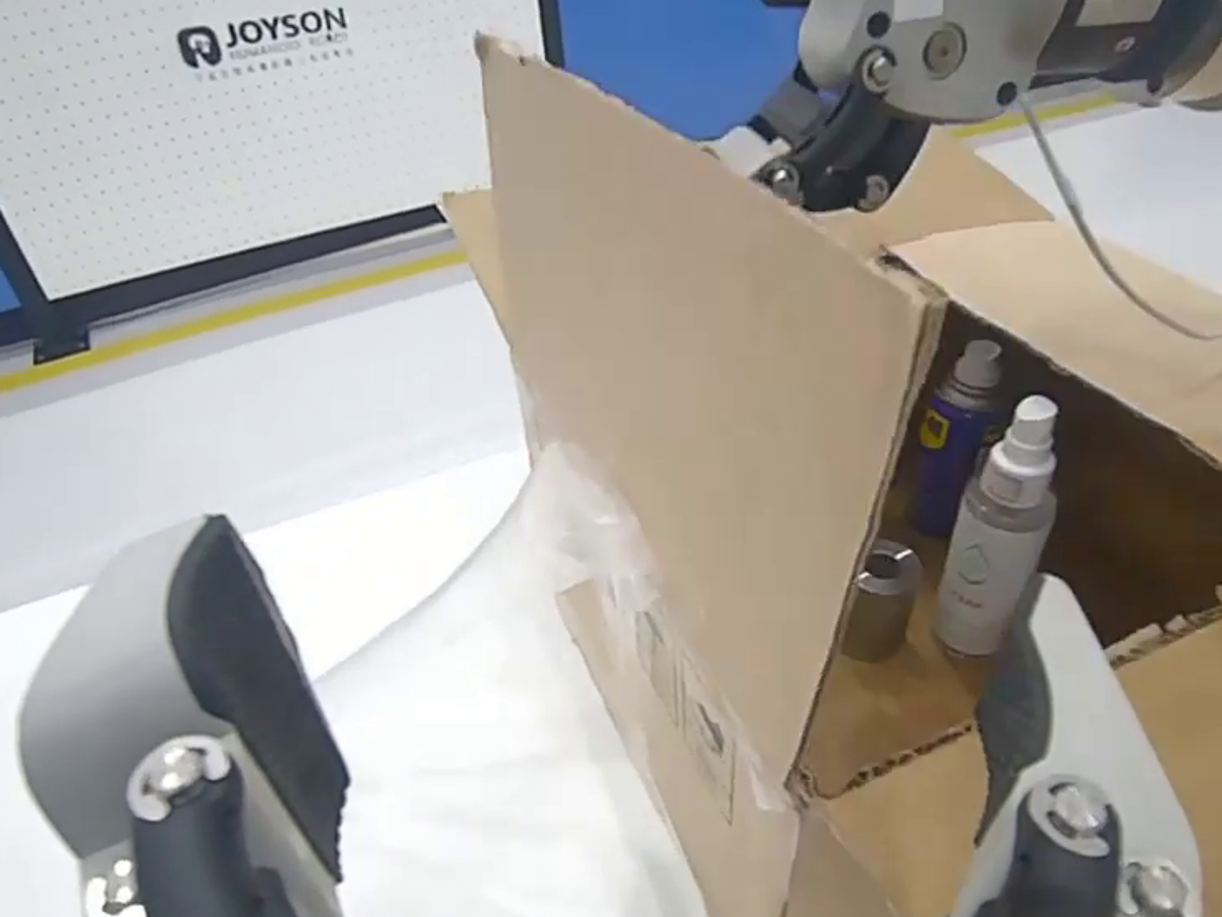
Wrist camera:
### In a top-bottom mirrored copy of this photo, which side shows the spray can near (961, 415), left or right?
Right

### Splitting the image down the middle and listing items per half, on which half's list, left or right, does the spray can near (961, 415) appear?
Right

